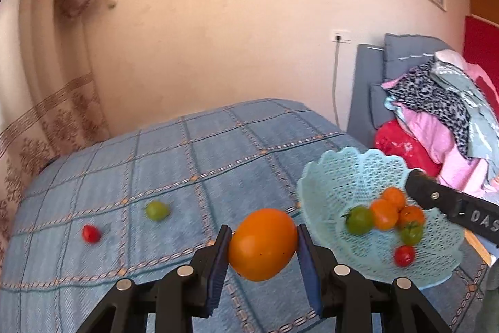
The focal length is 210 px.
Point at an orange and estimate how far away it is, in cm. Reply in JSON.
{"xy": [262, 246], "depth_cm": 9.9}
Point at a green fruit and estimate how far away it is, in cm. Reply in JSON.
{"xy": [155, 210], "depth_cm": 25.3}
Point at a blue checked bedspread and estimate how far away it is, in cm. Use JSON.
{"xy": [218, 165], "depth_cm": 35.1}
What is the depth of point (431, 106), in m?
0.913
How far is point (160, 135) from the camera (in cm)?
45.2
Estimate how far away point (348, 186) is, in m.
0.278
